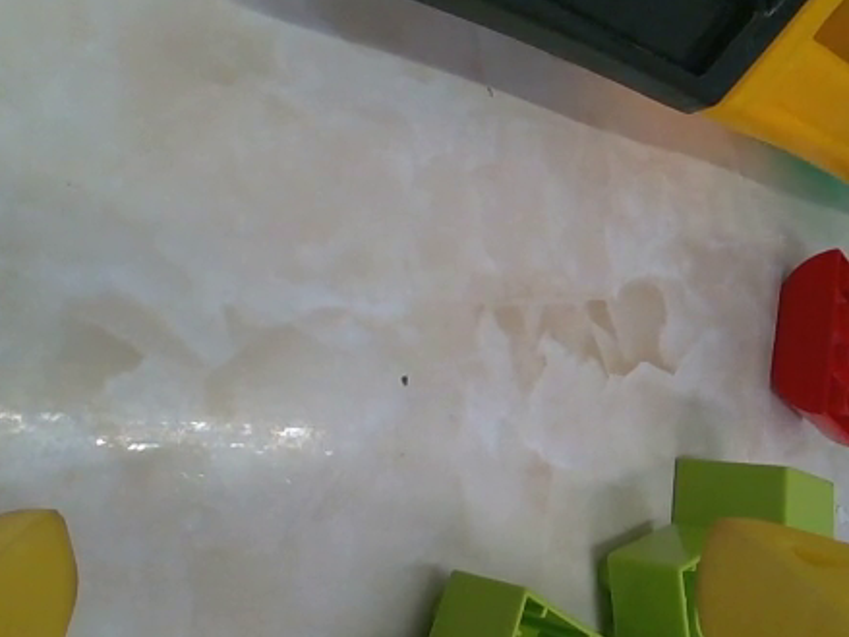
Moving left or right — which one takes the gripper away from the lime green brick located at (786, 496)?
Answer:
Left.
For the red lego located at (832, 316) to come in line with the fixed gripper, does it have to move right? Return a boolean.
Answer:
False
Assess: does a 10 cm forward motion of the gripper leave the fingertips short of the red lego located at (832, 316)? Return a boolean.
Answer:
True
